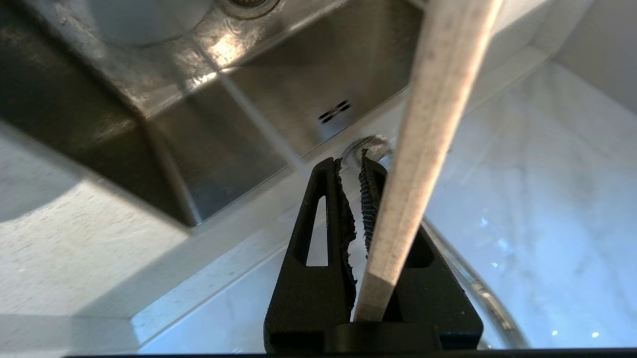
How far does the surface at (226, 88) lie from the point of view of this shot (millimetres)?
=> The surface at (226, 88) is at a depth of 498 millimetres.
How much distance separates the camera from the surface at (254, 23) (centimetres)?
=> The surface at (254, 23) lies at roughly 47.8 centimetres from the camera.
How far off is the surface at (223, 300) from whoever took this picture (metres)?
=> The depth of the surface at (223, 300) is 0.471 metres.
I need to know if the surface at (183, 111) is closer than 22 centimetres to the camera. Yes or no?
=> no
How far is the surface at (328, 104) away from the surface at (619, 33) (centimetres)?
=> Taking depth into account, the surface at (328, 104) and the surface at (619, 33) are 46.6 centimetres apart.
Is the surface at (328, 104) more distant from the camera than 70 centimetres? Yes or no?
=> no
